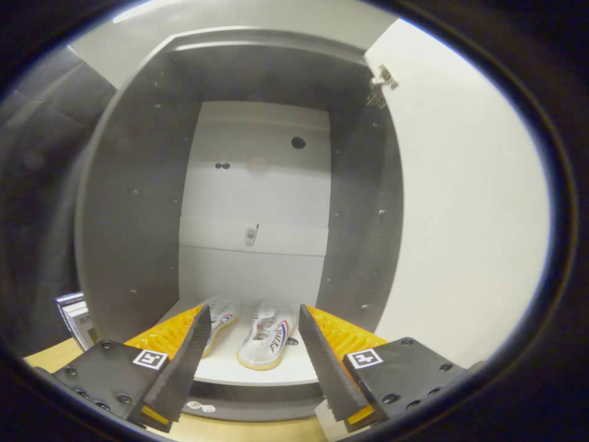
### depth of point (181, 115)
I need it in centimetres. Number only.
30

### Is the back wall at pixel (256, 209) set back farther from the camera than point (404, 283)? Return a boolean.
true

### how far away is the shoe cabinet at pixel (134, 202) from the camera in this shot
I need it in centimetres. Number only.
21

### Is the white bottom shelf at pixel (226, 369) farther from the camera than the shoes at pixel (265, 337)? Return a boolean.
false

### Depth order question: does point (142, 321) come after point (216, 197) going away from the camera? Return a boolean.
false

